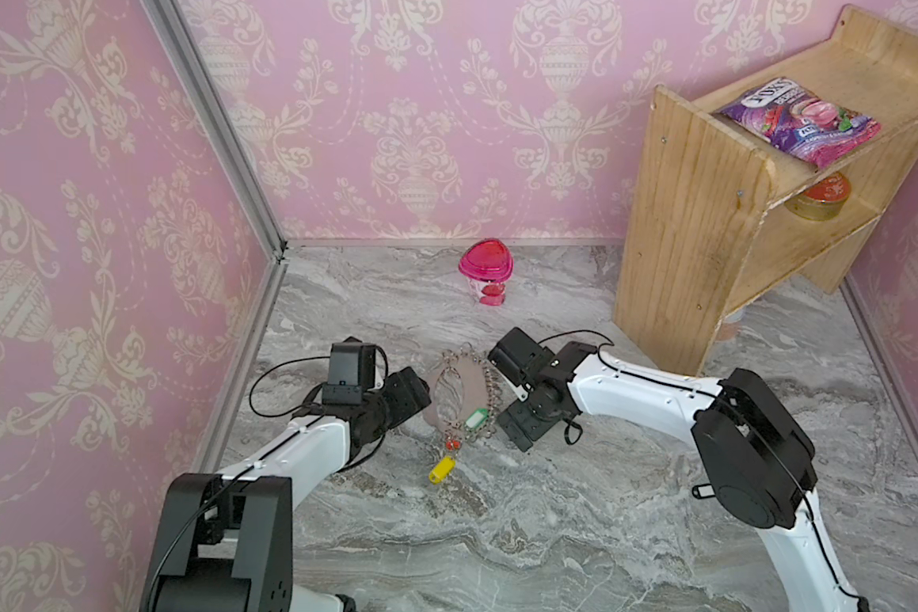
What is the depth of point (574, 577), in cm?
81.7
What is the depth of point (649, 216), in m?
0.863
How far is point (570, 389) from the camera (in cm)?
69.0
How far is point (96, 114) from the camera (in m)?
0.769
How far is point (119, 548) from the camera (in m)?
0.802
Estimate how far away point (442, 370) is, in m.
1.033
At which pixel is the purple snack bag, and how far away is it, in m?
(790, 118), 0.731 m
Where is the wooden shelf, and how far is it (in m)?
(716, 224), 0.754 m
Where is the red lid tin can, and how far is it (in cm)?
(823, 201), 94.9 cm
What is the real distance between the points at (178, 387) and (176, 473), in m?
0.135
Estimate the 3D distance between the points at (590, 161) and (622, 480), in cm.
58.3
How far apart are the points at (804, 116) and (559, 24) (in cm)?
40.7
